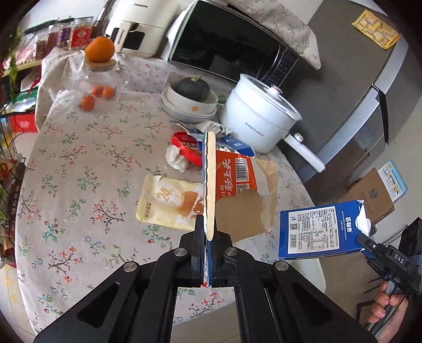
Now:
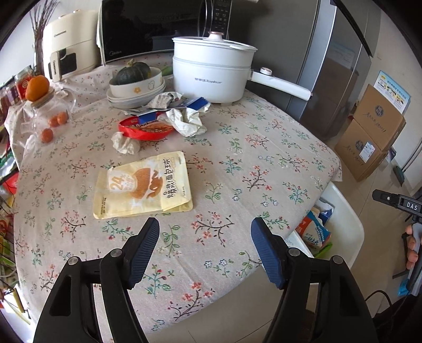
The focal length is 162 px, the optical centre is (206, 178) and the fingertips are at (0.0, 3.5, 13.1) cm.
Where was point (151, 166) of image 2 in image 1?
[199, 192]
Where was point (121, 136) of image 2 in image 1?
[178, 153]
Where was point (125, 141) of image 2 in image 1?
[179, 158]
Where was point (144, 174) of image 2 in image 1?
[192, 196]
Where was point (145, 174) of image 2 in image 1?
[193, 197]
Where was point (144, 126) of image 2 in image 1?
[194, 148]
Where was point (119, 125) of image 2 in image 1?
[172, 136]
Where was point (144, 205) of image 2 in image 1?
[189, 224]
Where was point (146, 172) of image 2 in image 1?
[194, 196]
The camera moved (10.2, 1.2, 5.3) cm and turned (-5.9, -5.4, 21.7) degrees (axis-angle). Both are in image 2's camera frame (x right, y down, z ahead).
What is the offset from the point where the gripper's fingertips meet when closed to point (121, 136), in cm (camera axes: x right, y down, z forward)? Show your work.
Same point in image 1: (178, 153)
Lens distortion: too large to triangulate
Depth: about 24.5 cm
Right of the camera: about -14.7 cm
Down from the camera: about -7.1 cm
From the fingertips = (right, down, depth) - fingertips = (-14.7, -7.1, 24.5) - (0.0, 3.5, 13.1) = (-14.7, -10.6, 11.4) cm
Would closing now pinch that exact spot? no
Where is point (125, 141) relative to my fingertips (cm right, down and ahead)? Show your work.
Same point in image 1: (179, 158)
Lens distortion: too large to triangulate
Depth: about 25.2 cm
Right of the camera: about -14.0 cm
Down from the camera: about -6.4 cm
From the fingertips = (right, down, depth) - fingertips = (-14.0, -6.4, 25.2) - (0.0, 3.5, 13.1) = (-14.0, -9.9, 12.1) cm
Would closing now pinch that exact spot? no
